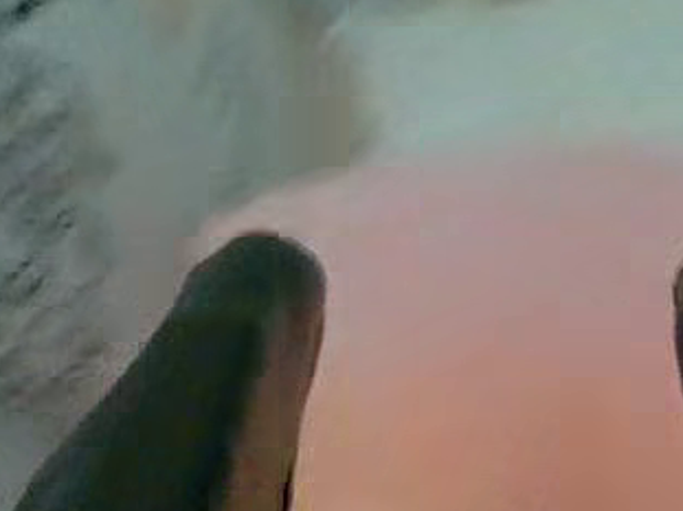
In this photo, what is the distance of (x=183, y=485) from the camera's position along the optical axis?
0.209ft

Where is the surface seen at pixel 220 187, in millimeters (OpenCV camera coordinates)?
(-55, -32, 424)

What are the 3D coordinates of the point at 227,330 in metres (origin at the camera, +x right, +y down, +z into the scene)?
(-0.010, 0.007, 0.080)

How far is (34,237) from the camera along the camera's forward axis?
0.860ft

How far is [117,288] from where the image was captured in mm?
286

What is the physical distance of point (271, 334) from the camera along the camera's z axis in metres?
0.081

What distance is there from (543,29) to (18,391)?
69.5cm

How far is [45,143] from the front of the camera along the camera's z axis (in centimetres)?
29.8

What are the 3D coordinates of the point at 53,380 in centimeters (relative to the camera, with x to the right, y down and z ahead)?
(-7.2, 3.1, 23.4)

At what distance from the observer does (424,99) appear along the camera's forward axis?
2.658ft

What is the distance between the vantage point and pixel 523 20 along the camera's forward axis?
0.857 m

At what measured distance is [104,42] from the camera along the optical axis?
39.6 cm

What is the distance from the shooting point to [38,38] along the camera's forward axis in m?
0.339
